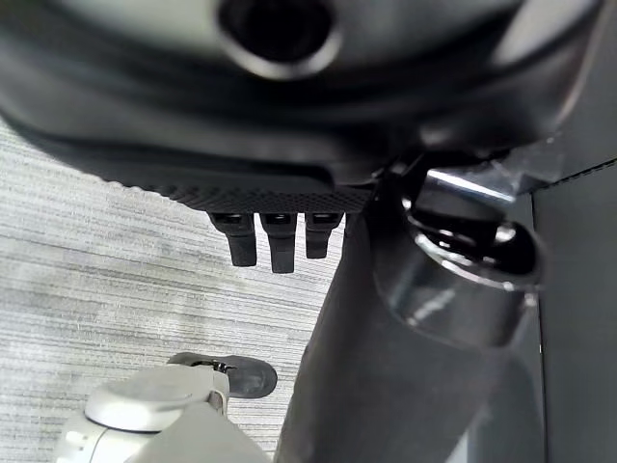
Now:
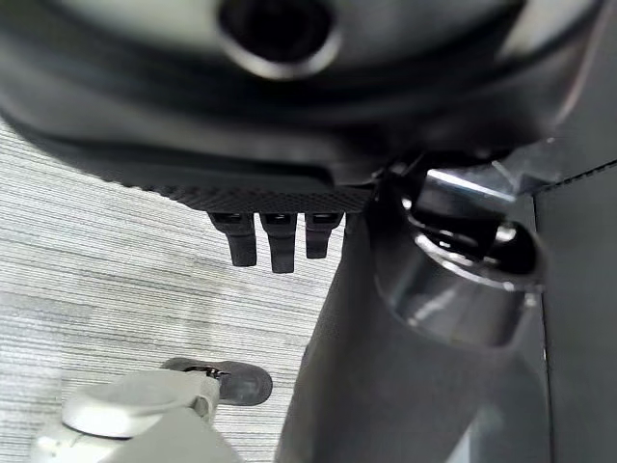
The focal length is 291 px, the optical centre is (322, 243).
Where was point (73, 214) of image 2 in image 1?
[78, 212]
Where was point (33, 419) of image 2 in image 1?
[44, 413]
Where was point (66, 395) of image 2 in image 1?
[77, 390]
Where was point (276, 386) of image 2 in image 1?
[280, 379]
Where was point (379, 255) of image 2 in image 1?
on the gripper
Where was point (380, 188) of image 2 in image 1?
on the gripper
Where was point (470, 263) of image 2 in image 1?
on the gripper
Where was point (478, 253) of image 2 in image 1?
on the gripper
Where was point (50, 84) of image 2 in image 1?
on the gripper
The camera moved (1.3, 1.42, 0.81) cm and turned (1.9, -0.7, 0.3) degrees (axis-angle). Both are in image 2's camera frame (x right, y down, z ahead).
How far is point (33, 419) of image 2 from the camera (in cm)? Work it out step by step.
Same point in image 1: (44, 413)
Lens distortion: too large to triangulate
Depth by eye ≈ 44.9 cm
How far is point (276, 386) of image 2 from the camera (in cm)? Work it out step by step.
Same point in image 1: (280, 379)
Lens distortion: small
Without the rotation = (280, 379) rotated by (-1.9, 0.7, -0.3) degrees = (284, 391)
Shift in x = 284 − 276 = 8 px, too small to triangulate
Depth by eye ≈ 59.7 cm
